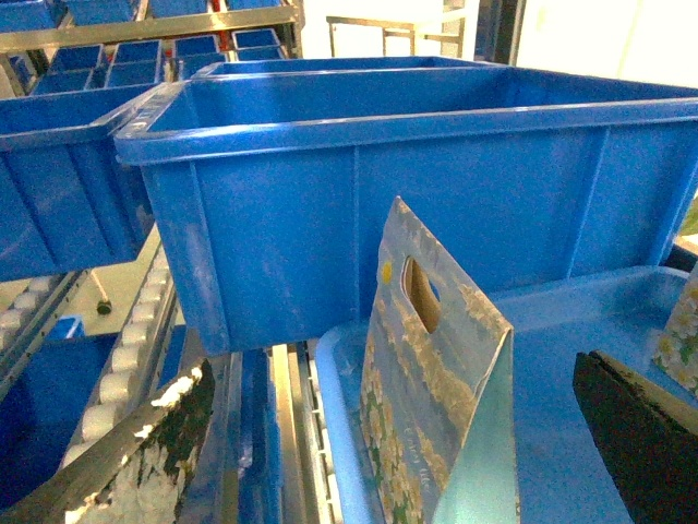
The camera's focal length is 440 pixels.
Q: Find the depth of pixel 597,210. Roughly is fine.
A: 0.37 m
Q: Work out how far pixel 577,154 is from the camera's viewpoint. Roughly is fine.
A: 0.34 m
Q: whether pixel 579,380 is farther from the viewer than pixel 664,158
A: no
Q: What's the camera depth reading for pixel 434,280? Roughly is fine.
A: 0.19 m
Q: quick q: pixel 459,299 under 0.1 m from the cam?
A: no
